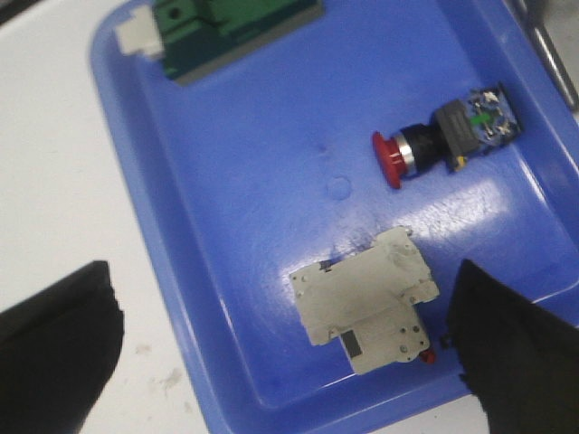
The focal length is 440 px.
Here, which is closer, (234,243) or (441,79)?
(441,79)

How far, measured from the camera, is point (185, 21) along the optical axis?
288mm

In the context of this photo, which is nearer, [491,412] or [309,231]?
[491,412]

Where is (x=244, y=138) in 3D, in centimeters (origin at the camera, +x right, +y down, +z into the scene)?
(-3.3, -4.2, 31.8)

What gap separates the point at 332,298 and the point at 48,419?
19.2cm

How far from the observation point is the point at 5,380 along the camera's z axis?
2.42 inches

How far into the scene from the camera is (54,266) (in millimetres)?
350

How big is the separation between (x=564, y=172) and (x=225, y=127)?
0.214 meters

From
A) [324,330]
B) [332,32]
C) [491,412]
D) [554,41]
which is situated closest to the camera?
[491,412]

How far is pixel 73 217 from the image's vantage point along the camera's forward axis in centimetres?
35.1

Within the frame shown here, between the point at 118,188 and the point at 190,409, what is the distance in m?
0.169

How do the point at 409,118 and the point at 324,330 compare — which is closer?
the point at 324,330

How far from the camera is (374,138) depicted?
264mm

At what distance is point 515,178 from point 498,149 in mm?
20

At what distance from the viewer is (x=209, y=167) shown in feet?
1.057

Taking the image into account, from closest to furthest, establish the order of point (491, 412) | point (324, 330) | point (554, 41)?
point (491, 412) < point (324, 330) < point (554, 41)

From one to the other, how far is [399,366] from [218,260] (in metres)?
0.136

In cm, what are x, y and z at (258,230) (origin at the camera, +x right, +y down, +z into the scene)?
(-2.2, 2.3, 30.5)

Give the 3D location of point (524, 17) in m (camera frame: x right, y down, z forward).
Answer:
(0.136, -0.105, 0.261)

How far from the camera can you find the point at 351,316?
0.811 ft

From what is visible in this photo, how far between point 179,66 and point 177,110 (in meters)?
0.036

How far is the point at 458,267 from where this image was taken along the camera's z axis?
270mm

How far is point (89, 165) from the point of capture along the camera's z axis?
0.354 metres
